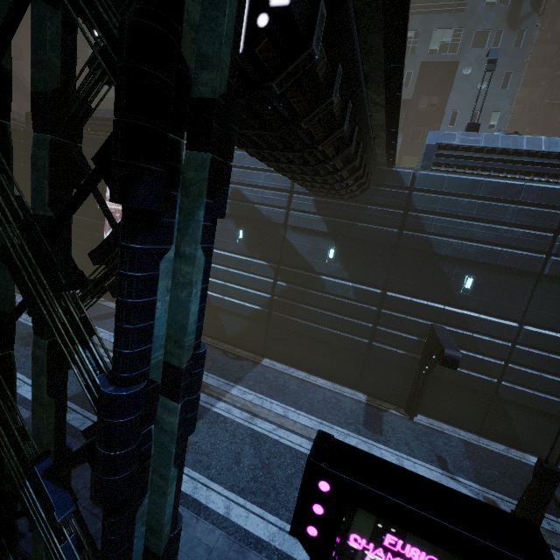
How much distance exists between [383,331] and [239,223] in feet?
33.9

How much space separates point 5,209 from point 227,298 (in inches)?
598

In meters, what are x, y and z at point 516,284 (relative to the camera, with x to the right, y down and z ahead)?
(10.66, 0.22, 12.61)

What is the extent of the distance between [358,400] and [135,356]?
14.7 metres

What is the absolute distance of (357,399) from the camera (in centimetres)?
1505

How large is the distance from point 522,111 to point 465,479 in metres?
51.4

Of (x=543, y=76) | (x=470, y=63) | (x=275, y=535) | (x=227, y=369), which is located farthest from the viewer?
(x=543, y=76)

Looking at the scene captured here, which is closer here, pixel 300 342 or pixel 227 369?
pixel 227 369

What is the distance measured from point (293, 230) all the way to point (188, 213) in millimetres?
13206

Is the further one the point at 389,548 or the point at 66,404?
the point at 66,404

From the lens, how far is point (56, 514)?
11.1ft

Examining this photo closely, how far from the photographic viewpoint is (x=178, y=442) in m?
3.72

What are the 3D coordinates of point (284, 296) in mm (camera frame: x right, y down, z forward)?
(283, 953, 16484)

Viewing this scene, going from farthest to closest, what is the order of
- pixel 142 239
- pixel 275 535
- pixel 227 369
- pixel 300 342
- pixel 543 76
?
pixel 543 76 > pixel 300 342 > pixel 227 369 > pixel 275 535 > pixel 142 239

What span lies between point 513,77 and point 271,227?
23957mm

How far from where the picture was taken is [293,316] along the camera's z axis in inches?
651

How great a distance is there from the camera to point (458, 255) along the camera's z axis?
42.9ft

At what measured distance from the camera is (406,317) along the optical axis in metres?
14.3

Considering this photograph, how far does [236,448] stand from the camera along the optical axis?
34.4ft

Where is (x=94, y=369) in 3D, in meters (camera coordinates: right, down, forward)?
(-1.91, 0.92, 2.88)

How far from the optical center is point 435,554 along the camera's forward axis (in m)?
2.79

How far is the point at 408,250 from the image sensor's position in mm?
14016

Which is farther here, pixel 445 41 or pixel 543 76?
pixel 543 76
